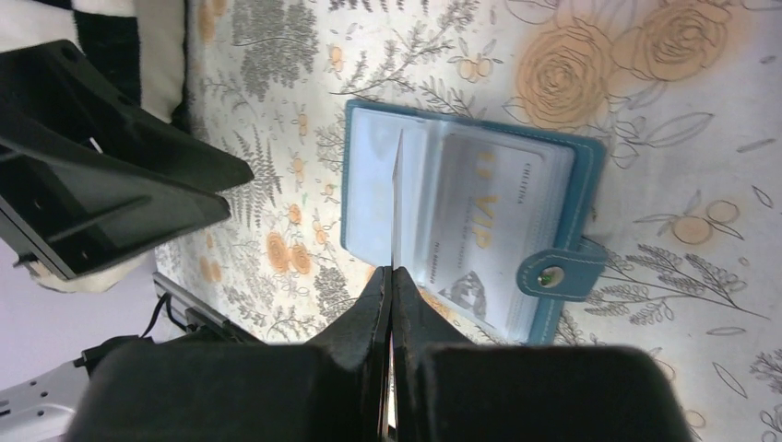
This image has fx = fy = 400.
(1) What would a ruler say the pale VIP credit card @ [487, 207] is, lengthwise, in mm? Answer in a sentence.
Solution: The estimate for the length of the pale VIP credit card @ [487, 207] is 87 millimetres.
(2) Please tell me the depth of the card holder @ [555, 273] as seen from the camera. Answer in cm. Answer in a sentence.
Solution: The camera sees the card holder @ [555, 273] at a depth of 14.4 centimetres.
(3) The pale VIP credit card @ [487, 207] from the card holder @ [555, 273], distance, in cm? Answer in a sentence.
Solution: Measured in 3D, the distance from the pale VIP credit card @ [487, 207] to the card holder @ [555, 273] is 5.3 centimetres.
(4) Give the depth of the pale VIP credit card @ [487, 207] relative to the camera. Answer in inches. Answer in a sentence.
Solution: The distance from the camera to the pale VIP credit card @ [487, 207] is 7.4 inches.
